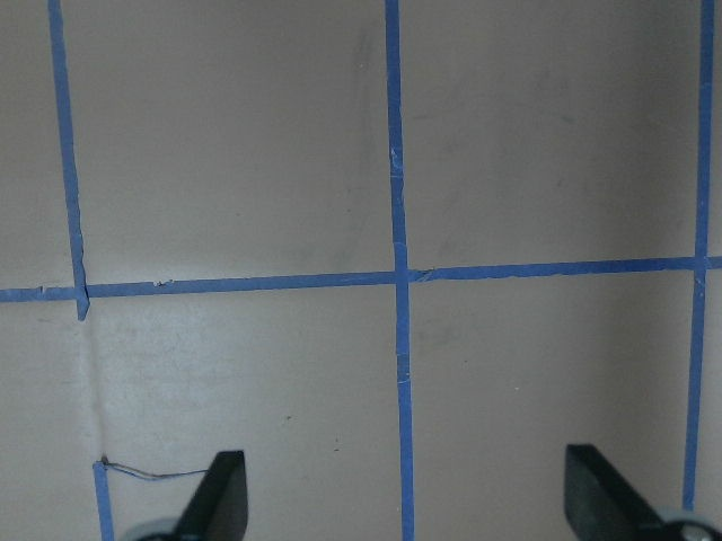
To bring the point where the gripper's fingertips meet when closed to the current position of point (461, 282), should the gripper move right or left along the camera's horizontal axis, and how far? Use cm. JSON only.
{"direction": "right", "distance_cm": 6.6}

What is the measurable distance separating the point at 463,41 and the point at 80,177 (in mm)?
302

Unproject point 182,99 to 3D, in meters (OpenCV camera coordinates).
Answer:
(-0.133, -0.126, 0.386)

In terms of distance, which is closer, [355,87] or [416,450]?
[355,87]

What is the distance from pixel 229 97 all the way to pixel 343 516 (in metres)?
0.345

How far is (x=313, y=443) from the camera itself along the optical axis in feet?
1.393

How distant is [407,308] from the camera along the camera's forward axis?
0.413 m

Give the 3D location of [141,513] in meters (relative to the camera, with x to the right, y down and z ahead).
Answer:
(-0.181, 0.199, 0.427)

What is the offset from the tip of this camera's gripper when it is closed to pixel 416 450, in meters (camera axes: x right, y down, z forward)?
(0.032, 0.089, 0.269)

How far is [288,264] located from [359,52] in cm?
16.6

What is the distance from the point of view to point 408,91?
391mm

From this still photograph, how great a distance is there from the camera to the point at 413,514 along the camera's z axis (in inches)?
17.17

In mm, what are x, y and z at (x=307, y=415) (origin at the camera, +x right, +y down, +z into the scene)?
(-45, 116, 422)

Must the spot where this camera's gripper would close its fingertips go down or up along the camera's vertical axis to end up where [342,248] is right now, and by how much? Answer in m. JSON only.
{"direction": "up", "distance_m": 0.075}

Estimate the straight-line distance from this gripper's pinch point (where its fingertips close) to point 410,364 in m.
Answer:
0.261

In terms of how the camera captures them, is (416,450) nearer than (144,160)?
No

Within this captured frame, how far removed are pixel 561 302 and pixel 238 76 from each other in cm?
30.2

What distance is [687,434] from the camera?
43.6 centimetres

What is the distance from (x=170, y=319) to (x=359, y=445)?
18.1cm

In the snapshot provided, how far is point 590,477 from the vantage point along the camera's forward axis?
0.422 ft

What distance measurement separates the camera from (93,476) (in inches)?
16.59

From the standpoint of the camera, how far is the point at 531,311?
417 millimetres

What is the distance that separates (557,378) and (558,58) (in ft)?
0.817

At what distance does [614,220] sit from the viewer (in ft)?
1.345

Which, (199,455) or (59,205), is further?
(199,455)
